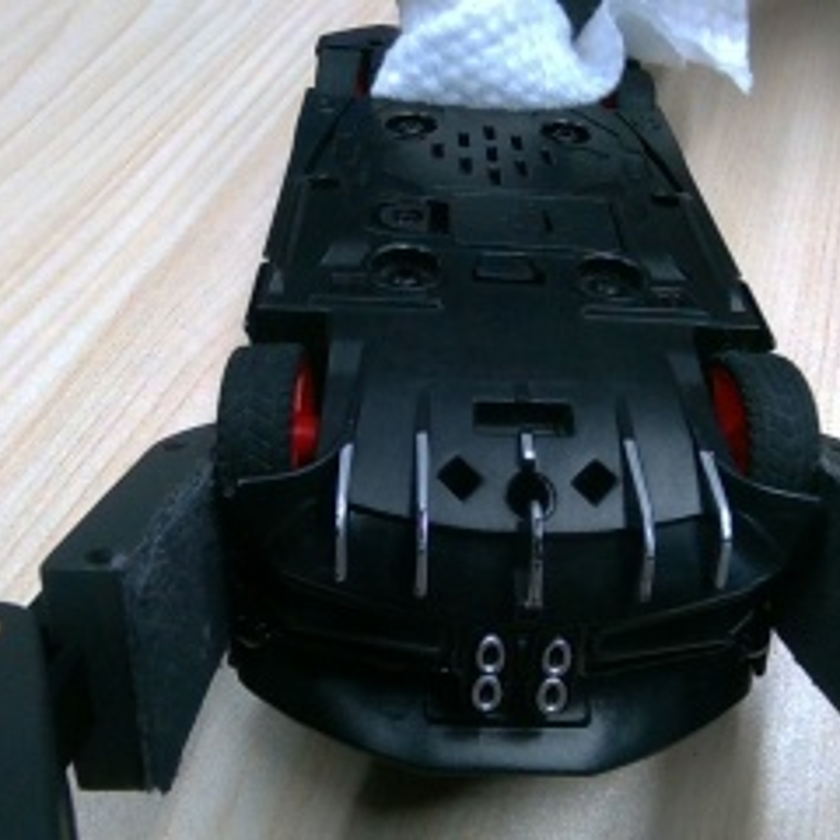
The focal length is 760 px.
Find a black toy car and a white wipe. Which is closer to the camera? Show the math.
Black toy car: at (516, 456), depth ≈ 7.4 cm
White wipe: at (484, 54), depth ≈ 12.5 cm
Compare the depths: 7.4 < 12.5
Closer to the camera: black toy car
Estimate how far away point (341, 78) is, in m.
0.139
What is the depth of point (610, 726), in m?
0.078
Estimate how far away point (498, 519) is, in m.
0.070
